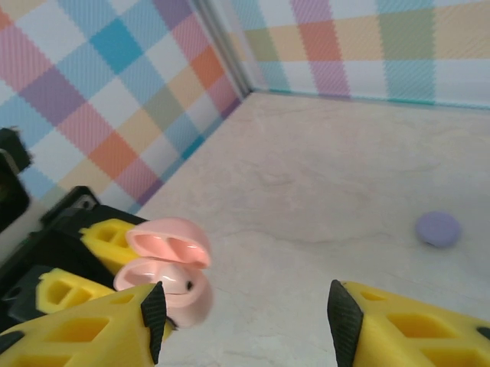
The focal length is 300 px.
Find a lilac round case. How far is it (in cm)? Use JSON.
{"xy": [439, 228], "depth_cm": 38.8}
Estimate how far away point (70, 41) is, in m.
0.597
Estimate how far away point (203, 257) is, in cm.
13.8
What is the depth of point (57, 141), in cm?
63.1
